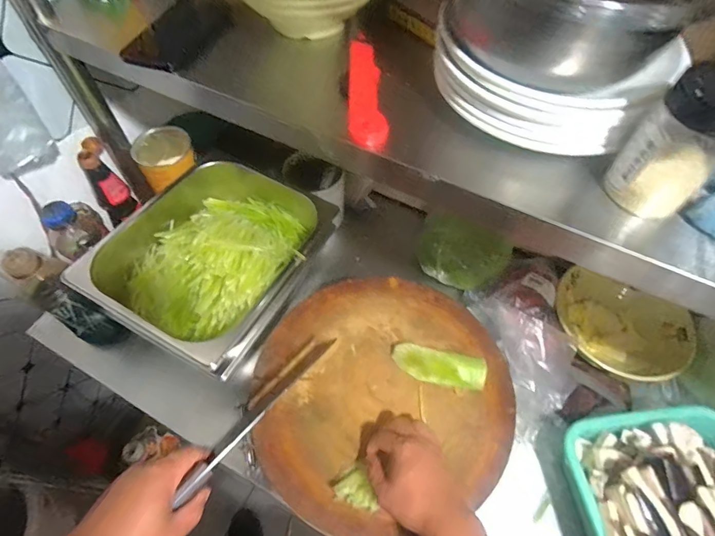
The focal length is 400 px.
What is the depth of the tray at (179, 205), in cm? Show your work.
Edge pixels: (257, 170), (150, 343)
Physical size ≈ 32.8 cm
Apparent size = √((257 - 150)² + (343 - 170)²) = 203 px
Depth = focal length · physical size / apparent size = 400 · 32.8 / 203 = 64.6 cm
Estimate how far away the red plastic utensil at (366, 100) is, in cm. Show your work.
Edge pixels: (361, 33), (361, 148)
Physical size ≈ 12.3 cm
Apparent size = 148 - 33 = 115 px
Depth = focal length · physical size / apparent size = 400 · 12.3 / 115 = 42.8 cm
